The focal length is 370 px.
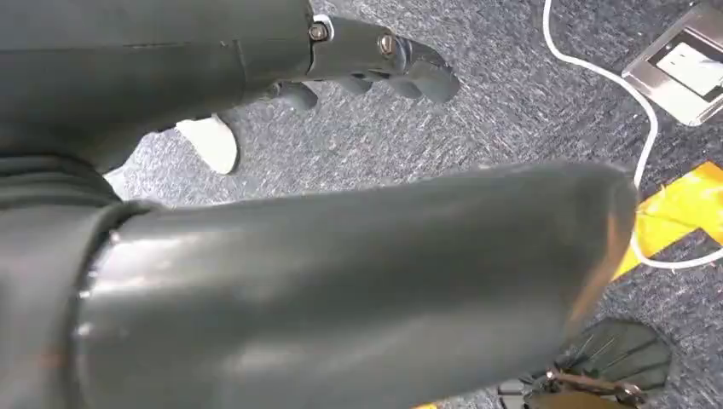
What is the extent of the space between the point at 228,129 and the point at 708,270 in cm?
99.1

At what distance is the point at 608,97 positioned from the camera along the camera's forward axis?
50.6cm

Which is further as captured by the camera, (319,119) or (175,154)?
(175,154)

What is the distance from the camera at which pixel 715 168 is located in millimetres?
431

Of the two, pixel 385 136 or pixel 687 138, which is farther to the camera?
pixel 385 136

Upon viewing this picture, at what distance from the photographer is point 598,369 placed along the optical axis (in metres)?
0.460

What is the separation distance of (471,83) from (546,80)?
0.122 meters

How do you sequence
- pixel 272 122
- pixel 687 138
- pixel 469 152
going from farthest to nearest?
pixel 272 122
pixel 469 152
pixel 687 138

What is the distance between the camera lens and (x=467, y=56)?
64.7cm

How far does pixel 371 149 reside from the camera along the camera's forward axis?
0.742 metres

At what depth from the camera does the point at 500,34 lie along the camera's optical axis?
615mm

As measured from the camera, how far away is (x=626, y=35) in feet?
1.650

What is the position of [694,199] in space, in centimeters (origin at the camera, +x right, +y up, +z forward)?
(39.8, 0.7, 43.7)

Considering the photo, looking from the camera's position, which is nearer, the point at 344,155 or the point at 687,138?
the point at 687,138

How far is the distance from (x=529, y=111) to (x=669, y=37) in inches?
7.23

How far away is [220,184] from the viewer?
99.9cm

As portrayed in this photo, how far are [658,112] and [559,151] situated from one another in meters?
0.121

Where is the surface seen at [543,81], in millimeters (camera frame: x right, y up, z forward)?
(281, 191, 564)

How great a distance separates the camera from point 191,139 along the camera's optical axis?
106.5cm

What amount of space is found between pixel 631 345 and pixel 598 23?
0.439m

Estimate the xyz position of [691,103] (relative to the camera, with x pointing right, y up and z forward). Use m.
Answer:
(0.408, 0.126, 0.452)

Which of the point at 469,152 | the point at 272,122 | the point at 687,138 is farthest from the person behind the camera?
the point at 272,122

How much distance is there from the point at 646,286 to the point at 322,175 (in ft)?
1.916
